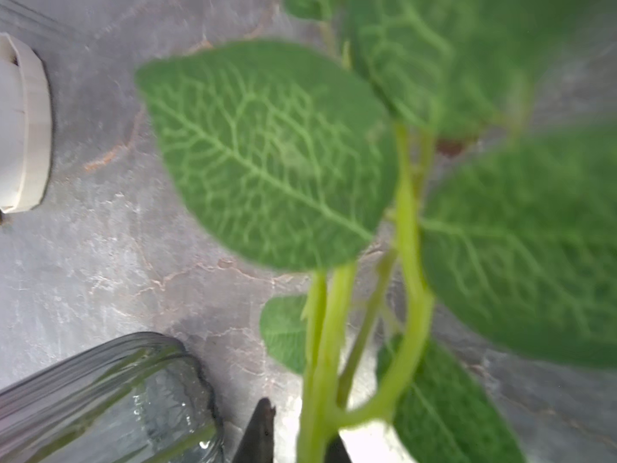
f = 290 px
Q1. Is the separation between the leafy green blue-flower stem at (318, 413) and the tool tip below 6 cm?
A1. yes

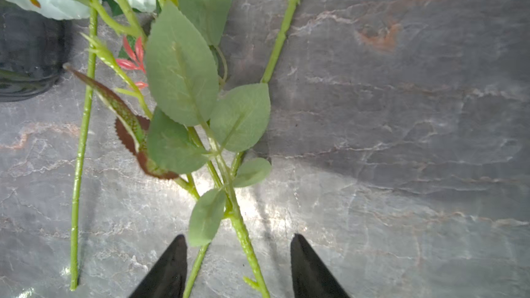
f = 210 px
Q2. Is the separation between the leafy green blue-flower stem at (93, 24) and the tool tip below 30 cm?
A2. yes

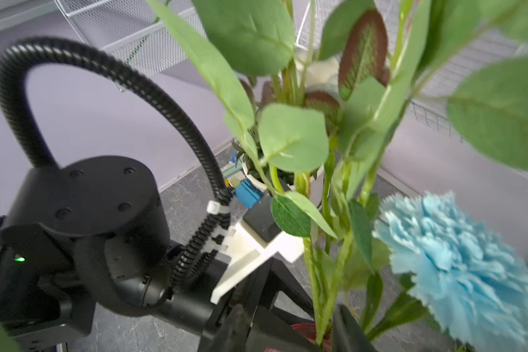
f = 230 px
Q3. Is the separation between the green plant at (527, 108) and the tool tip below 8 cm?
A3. no

